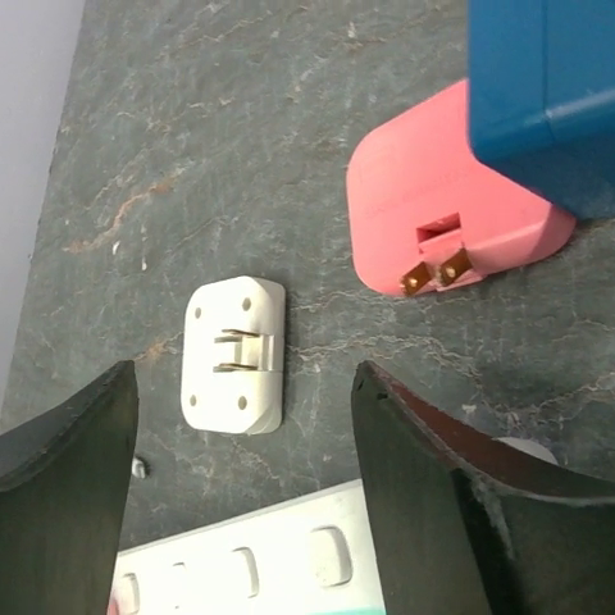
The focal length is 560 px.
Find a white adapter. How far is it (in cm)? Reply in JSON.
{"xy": [232, 345], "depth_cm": 23.1}
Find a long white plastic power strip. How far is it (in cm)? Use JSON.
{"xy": [278, 563], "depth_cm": 17.3}
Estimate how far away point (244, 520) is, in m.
0.189
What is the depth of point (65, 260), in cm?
44.8
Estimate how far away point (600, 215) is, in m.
0.137
